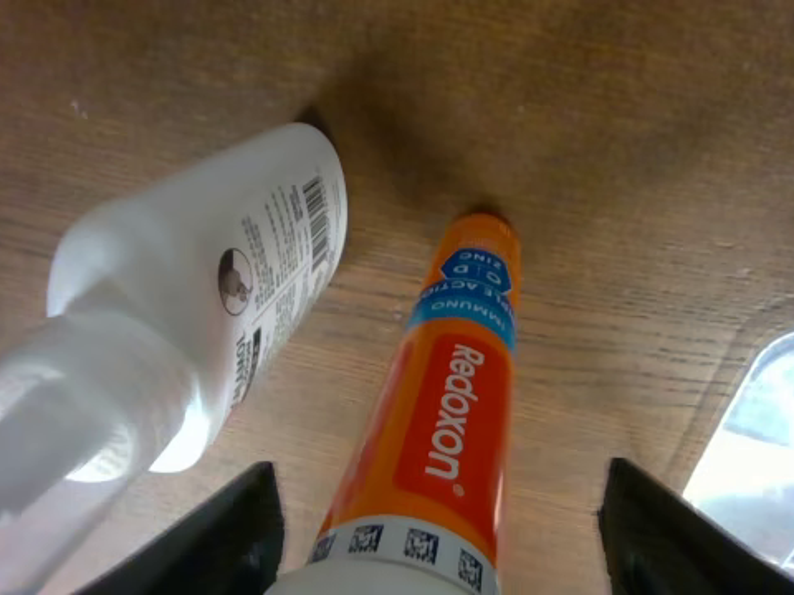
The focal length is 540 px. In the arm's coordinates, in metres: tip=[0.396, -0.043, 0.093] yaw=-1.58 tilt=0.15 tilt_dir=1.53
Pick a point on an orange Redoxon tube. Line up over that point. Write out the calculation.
Orange Redoxon tube: at (414, 518)
Going straight down, the gripper lands at: (490, 268)
Offset right in the image: about 0.000 m
Offset up in the image: about 0.015 m (as if seen from straight overhead; perspective puts the point's pixel below the landing spot)
Image right, in the arm's axes = (cos(yaw), sin(yaw)) = (cos(-1.58), sin(-1.58)) = (-0.009, -1.000)
Image up, in the arm's axes = (-sin(yaw), cos(yaw)) = (1.000, -0.009)
Move = offset right * image right + offset up * image up = 0.000 * (-0.009, -1.000) + 0.015 * (1.000, -0.009) = (0.015, 0.000) m
New position = tip + move = (0.396, -0.043) + (0.015, 0.000) = (0.411, -0.043) m
Distance to move = sqrt(0.015^2 + 0.000^2) = 0.015 m
Already lined up (within 0.02 m)? 0.015 < 0.02, so yes
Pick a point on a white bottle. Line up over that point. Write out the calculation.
White bottle: at (192, 266)
Going straight down, the gripper lands at: (490, 268)
Offset right in the image: about -0.048 m
Offset up in the image: about 0.035 m
Image right, in the arm's axes = (cos(yaw), sin(yaw)) = (cos(-1.58), sin(-1.58)) = (-0.009, -1.000)
Image up, in the arm's axes = (-sin(yaw), cos(yaw)) = (1.000, -0.009)
Move = offset right * image right + offset up * image up = -0.048 * (-0.009, -1.000) + 0.035 * (1.000, -0.009) = (0.035, 0.048) m
New position = tip + move = (0.396, -0.043) + (0.035, 0.048) = (0.431, 0.005) m
Distance to move = sqrt(0.035^2 + 0.048^2) = 0.059 m
Already lined up (within 0.02 m)? 0.059 >= 0.02, so no
